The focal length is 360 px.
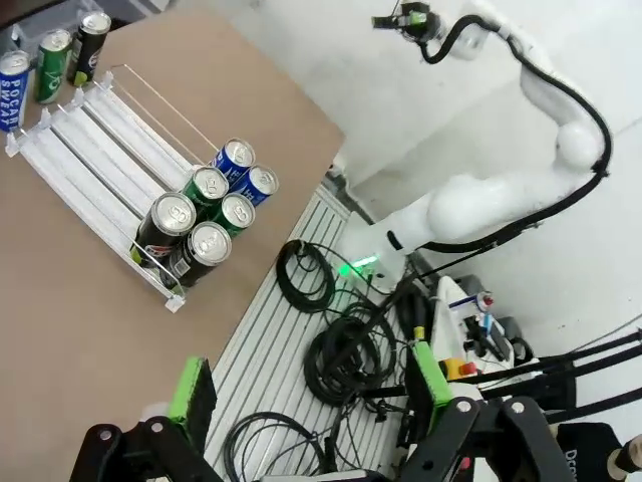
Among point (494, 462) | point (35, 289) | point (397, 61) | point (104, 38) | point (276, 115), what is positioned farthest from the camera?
point (397, 61)

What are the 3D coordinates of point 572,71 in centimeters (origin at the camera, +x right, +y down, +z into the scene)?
(117.2, -79.3, 124.7)

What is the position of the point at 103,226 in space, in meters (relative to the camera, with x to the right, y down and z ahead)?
(-0.317, -0.026, 0.471)

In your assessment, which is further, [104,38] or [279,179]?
[279,179]

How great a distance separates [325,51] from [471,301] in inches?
56.59

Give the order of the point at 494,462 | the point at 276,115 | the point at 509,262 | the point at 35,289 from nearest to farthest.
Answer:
the point at 494,462
the point at 35,289
the point at 276,115
the point at 509,262

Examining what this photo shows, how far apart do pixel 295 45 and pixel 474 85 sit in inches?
38.22

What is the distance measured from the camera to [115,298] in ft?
1.498

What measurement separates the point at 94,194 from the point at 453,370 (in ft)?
3.272

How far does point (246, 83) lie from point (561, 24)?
1437mm

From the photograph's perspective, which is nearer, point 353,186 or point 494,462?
point 494,462

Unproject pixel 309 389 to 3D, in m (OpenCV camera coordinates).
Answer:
(-0.021, 0.330, 0.779)

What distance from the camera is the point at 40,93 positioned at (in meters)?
0.433

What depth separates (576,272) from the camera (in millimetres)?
1927

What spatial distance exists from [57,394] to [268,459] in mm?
445

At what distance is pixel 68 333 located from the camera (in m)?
0.393

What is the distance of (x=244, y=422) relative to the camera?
25.47 inches

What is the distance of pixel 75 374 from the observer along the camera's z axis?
0.380 metres

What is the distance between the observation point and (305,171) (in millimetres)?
830

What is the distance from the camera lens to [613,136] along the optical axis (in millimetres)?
1313

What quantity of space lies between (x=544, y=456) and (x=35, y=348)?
0.518 meters

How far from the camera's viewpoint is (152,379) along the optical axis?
1.475 ft

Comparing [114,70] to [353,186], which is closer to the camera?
[114,70]
